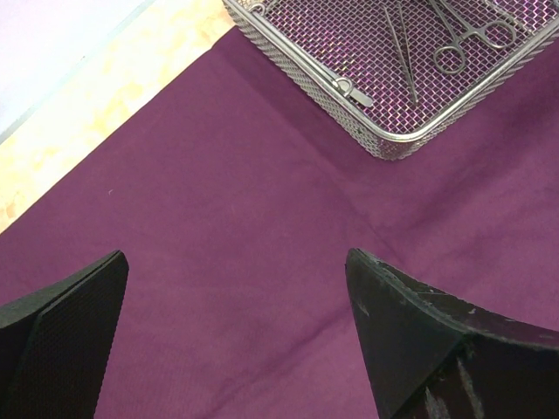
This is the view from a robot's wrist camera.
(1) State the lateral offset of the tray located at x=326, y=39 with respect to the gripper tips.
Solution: 8.9 cm right
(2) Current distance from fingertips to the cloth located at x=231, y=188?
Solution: 22.3 cm
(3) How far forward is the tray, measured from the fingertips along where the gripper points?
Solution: 29.0 cm
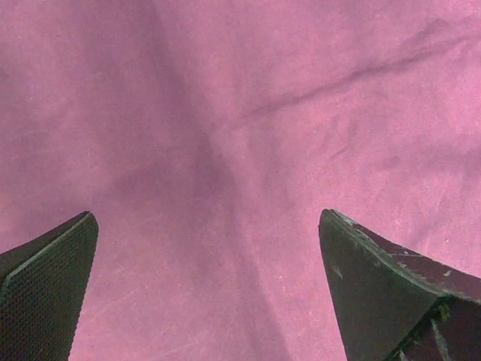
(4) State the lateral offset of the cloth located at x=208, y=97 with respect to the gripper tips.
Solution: 0.2 cm right
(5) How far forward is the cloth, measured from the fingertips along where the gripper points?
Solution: 7.8 cm
